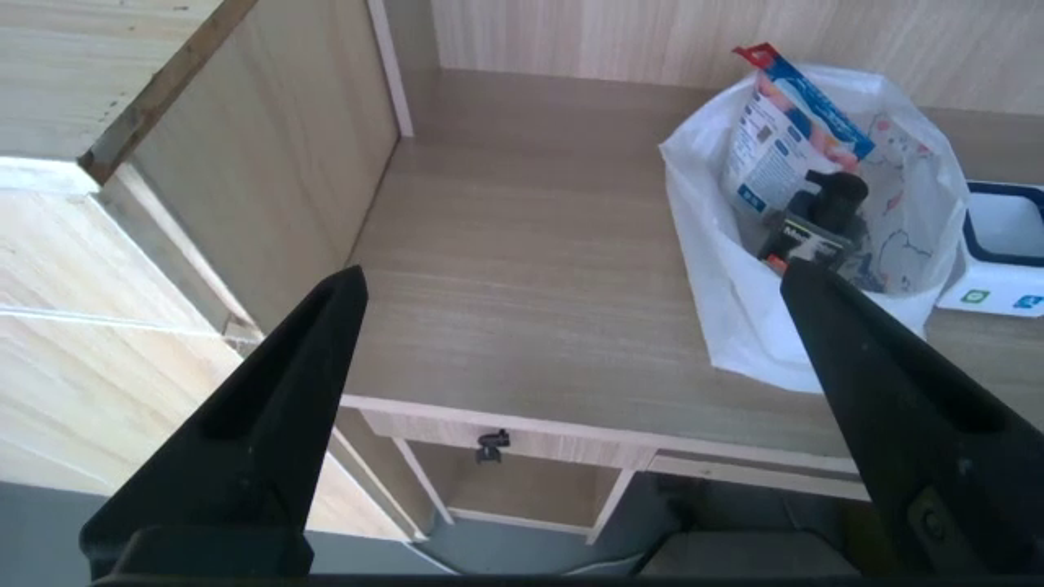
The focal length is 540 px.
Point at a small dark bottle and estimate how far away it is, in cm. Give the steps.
Pixel: (809, 230)
Edges: (786, 208), (851, 242)
Size in the image = sqrt((851 - 786)^2 + (242 - 208)^2) = 73 px
Real size ≈ 5.5 cm
Distance = focal length * real size / size in the image = 540 * 5.5 / 73 = 40.7 cm
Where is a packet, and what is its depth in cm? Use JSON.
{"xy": [795, 136], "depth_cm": 48.5}
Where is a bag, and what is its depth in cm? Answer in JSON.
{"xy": [898, 266], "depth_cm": 44.5}
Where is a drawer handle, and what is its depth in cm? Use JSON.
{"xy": [491, 441], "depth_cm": 48.5}
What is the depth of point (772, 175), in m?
0.513
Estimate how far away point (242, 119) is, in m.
0.345
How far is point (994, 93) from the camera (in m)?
0.643
